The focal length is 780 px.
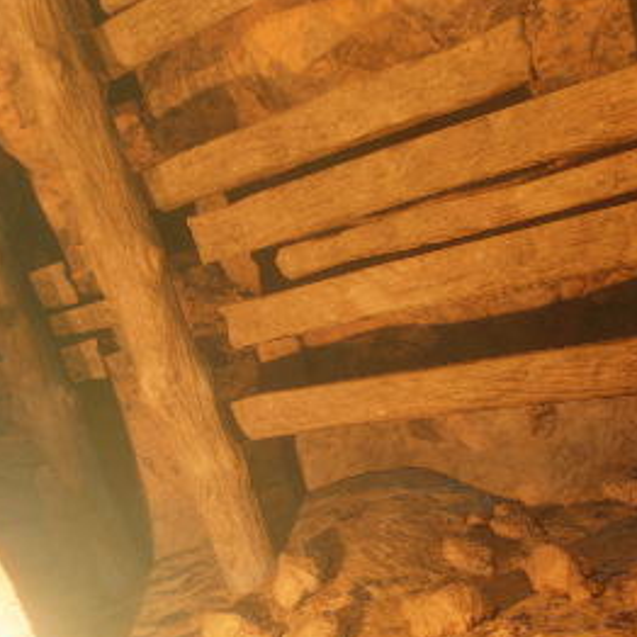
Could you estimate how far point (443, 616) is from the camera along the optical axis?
3.42 meters

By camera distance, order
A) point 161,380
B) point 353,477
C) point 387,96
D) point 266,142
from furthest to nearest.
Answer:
point 353,477, point 161,380, point 266,142, point 387,96

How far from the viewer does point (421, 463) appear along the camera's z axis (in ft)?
16.1

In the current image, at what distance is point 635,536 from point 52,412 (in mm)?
3314

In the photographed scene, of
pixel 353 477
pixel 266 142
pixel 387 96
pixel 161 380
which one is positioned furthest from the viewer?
pixel 353 477

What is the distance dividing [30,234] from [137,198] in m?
1.40

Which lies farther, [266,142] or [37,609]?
[37,609]

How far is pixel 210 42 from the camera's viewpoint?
160 inches

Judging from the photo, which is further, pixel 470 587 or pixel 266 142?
pixel 266 142

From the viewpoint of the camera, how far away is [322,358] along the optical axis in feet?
15.6

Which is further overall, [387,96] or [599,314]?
[599,314]

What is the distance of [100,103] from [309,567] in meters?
2.57

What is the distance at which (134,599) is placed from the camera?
474 cm

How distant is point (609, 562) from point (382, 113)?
2.29m

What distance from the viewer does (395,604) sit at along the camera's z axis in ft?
12.5

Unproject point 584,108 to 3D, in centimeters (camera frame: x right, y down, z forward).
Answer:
(98, -77, 310)

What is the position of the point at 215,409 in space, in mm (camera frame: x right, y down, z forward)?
(-577, 512, 4171)

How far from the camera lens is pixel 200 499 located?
4199 millimetres

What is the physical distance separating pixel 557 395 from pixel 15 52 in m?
3.06

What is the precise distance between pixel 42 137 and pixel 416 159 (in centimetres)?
184

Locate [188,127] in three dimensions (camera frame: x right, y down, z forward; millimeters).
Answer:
(-743, -1039, 4380)

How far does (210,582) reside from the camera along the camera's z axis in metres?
4.61

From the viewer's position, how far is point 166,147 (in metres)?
4.45
